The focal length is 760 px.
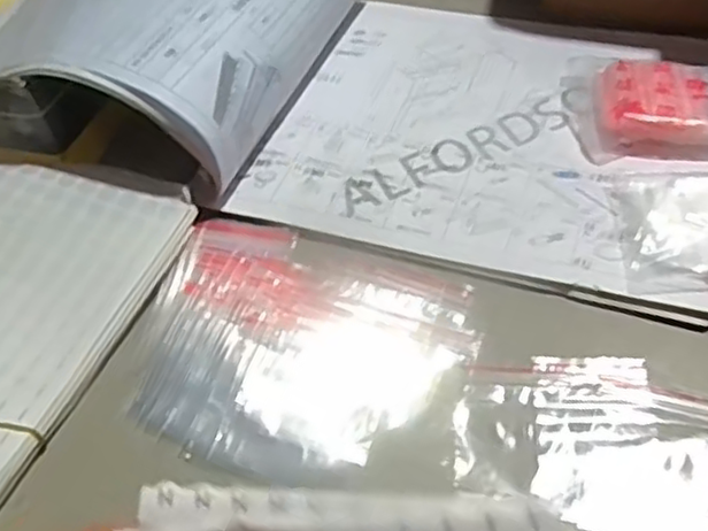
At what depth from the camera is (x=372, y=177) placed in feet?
1.37

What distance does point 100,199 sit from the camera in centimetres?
40.2

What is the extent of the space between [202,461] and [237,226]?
12.9 centimetres

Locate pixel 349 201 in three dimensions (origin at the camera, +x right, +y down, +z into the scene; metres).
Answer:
(-0.002, -0.034, 0.407)

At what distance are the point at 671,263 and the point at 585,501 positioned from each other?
0.12m

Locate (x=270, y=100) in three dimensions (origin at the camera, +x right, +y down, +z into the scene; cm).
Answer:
(-4.6, -9.1, 42.1)

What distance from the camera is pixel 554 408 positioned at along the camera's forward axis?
1.063 feet

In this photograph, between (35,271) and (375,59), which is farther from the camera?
(375,59)

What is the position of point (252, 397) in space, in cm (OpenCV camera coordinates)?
(-4.4, 5.7, 33.5)

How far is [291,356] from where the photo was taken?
34.5 centimetres

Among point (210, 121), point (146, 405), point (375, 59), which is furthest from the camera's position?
point (375, 59)

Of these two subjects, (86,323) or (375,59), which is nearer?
(86,323)

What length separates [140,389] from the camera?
35.1cm

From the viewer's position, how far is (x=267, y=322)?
14.02 inches

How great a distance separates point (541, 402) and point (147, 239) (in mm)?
207

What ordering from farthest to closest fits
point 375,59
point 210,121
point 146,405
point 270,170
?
1. point 375,59
2. point 270,170
3. point 210,121
4. point 146,405

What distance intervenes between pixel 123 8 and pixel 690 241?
12.25 inches

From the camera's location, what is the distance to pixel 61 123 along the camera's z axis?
42.2cm

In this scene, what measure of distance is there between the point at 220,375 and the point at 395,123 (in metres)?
0.19

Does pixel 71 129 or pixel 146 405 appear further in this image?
pixel 71 129

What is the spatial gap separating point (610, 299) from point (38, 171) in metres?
0.30

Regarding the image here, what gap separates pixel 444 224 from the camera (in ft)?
1.28

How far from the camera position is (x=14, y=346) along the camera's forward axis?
0.36m
